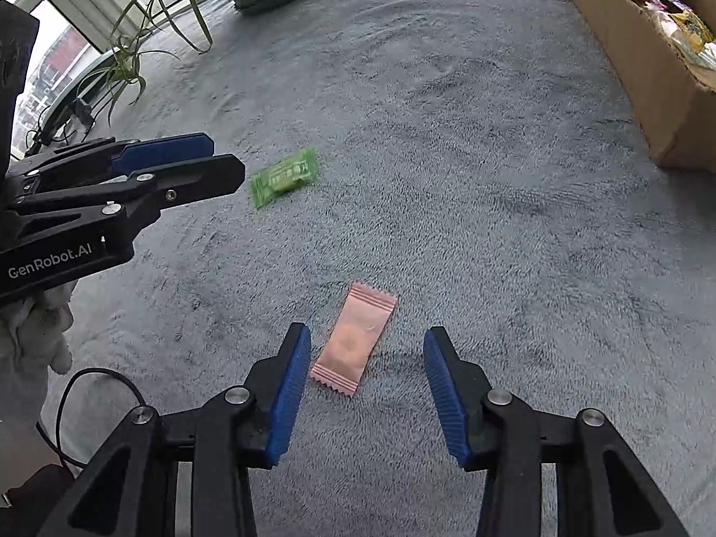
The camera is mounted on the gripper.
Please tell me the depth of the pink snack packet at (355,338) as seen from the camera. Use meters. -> 0.145 meters
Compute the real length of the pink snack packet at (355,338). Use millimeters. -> 50 millimeters
